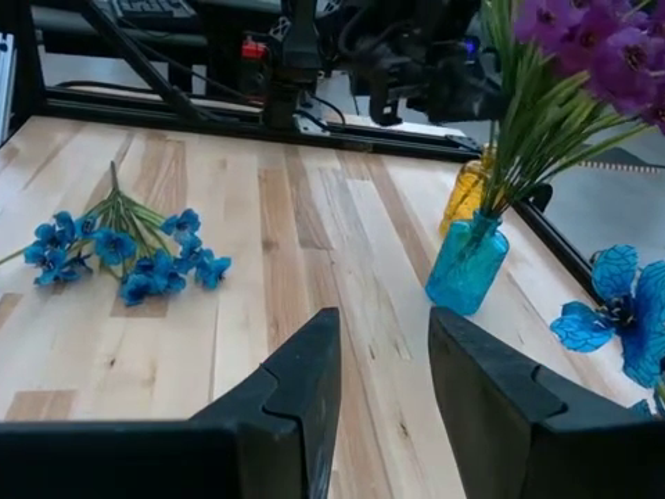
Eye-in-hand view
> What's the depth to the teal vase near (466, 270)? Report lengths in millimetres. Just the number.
452
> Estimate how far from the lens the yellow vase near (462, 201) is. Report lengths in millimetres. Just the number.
570
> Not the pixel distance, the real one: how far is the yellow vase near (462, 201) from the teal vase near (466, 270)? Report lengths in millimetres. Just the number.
148
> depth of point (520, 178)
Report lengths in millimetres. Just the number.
384
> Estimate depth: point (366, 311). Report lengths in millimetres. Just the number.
451
